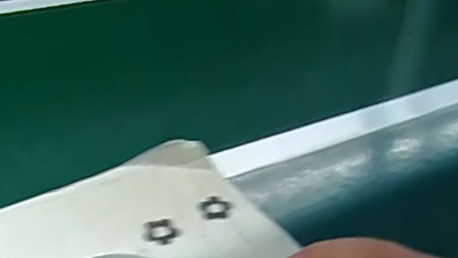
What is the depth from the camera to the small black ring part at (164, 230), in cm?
46.0
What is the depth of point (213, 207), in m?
0.480
